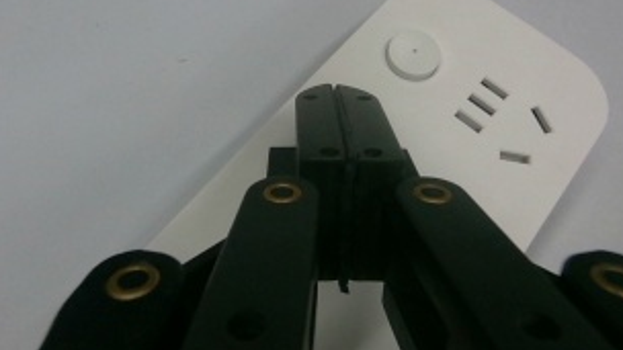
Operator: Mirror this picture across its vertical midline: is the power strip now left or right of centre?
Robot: left
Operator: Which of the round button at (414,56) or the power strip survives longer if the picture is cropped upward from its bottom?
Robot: the round button
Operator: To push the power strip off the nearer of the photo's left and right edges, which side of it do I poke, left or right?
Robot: left
